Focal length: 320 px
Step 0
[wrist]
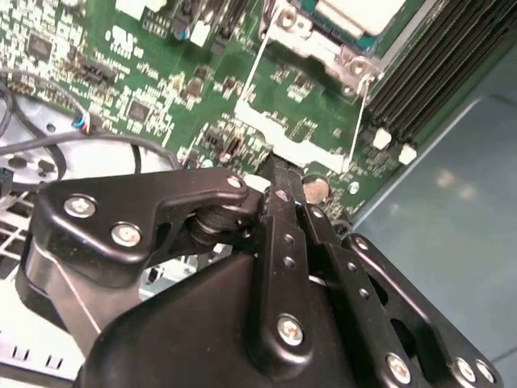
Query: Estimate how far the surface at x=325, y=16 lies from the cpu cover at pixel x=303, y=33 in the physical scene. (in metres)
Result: approx 0.013 meters
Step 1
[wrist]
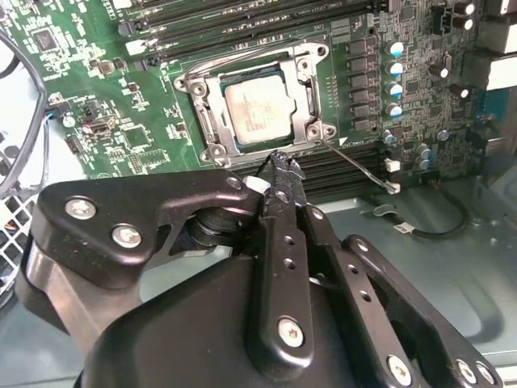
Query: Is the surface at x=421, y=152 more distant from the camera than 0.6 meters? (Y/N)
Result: N
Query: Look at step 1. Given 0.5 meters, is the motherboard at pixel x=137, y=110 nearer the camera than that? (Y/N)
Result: Y
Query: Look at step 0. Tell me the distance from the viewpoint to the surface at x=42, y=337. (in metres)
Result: The camera is 0.179 meters from the surface at x=42, y=337.
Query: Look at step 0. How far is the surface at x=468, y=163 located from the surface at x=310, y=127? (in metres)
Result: Best guess: 0.089 meters.
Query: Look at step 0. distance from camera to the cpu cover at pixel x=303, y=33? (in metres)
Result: Close to 0.163 meters.
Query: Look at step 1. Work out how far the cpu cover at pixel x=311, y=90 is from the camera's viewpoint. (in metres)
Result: It's roughly 0.212 meters from the lens.
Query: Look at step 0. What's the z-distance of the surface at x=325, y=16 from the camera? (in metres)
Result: 0.158 meters, roughly.
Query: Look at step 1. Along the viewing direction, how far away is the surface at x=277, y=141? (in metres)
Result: Close to 0.237 meters.
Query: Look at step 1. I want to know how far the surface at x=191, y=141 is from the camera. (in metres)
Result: Close to 0.237 meters.
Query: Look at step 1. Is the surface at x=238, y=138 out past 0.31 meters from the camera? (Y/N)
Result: N
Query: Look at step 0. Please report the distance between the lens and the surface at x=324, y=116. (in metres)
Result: Maybe 0.194 meters.
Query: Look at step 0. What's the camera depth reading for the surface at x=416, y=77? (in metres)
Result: About 0.178 meters.
